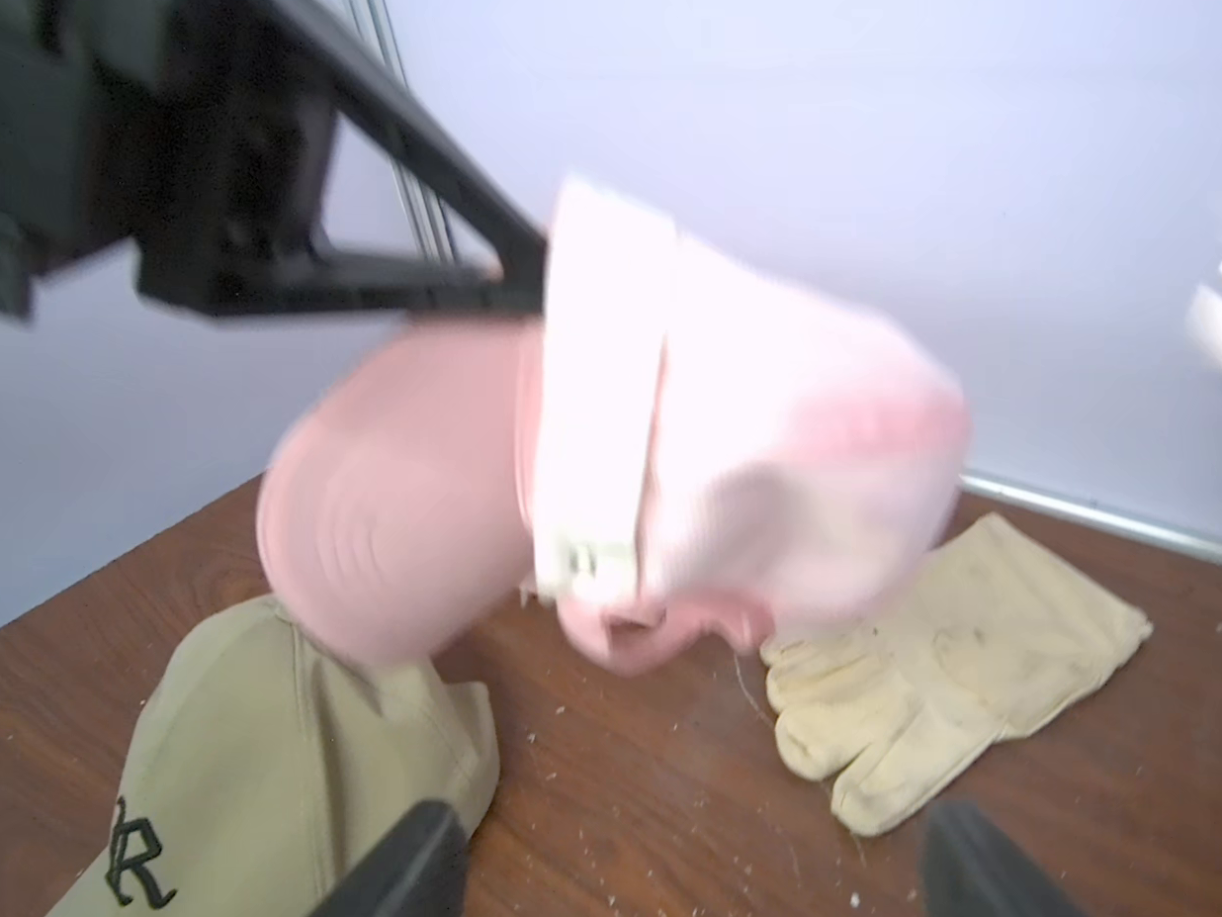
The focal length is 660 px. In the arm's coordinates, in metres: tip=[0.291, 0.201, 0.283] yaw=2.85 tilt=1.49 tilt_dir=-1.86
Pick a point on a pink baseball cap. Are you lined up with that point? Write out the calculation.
Pink baseball cap: at (707, 436)
Where the gripper would land if it went straight down: below the image
Offset right in the image ≈ 0.011 m
Offset up in the image ≈ 0.088 m
Image right, in the arm's axes = (cos(yaw), sin(yaw)) = (cos(2.85), sin(2.85)) = (-0.958, 0.287)
Image up, in the arm's axes = (-sin(yaw), cos(yaw)) = (-0.287, -0.958)
Move = offset right × image right + offset up × image up = 0.011 × (-0.958, 0.287) + 0.088 × (-0.287, -0.958) = (-0.036, -0.081) m
New position = tip + move = (0.291, 0.201) + (-0.036, -0.081) = (0.255, 0.120) m
Distance to move = √((-0.036)² + (-0.081)²) = 0.089 m
Lined up (within 0.02 m)? 0.089 ≥ 0.02, so no
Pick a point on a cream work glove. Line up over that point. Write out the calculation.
Cream work glove: at (945, 671)
Where the gripper would land if it went straight down: below the image
Offset right in the image ≈ 0.157 m
Offset up in the image ≈ 0.237 m
Image right, in the arm's axes = (cos(yaw), sin(yaw)) = (cos(2.85), sin(2.85)) = (-0.958, 0.287)
Image up, in the arm's axes = (-sin(yaw), cos(yaw)) = (-0.287, -0.958)
Move = offset right × image right + offset up × image up = 0.157 × (-0.958, 0.287) + 0.237 × (-0.287, -0.958) = (-0.218, -0.182) m
New position = tip + move = (0.291, 0.201) + (-0.218, -0.182) = (0.073, 0.019) m
Distance to move = √((-0.218)² + (-0.182)²) = 0.284 m
Lined up before the move (within 0.02 m)? 0.284 ≥ 0.02, so no
